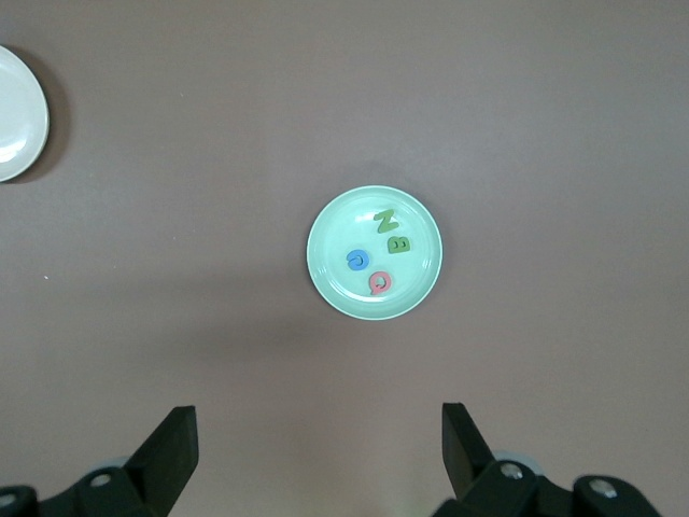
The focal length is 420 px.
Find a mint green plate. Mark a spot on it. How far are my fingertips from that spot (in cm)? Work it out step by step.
Where the fingertips would meet: pixel (319, 411), depth ≈ 16.4 cm
Mint green plate: pixel (374, 247), depth ≈ 62.8 cm
Ahead = object depth - fingertip depth = 62.8 - 16.4 = 46.4 cm
Right of the fingertips ≈ 5.1 cm
Down from the fingertips ≈ -7.9 cm
Distance = √(ahead² + right² + down²) = √(46.4² + 5.1² + (-7.9)²) = 47.3 cm
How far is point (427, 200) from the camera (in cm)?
62.1
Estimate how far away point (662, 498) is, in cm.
67.7
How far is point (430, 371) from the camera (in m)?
0.654
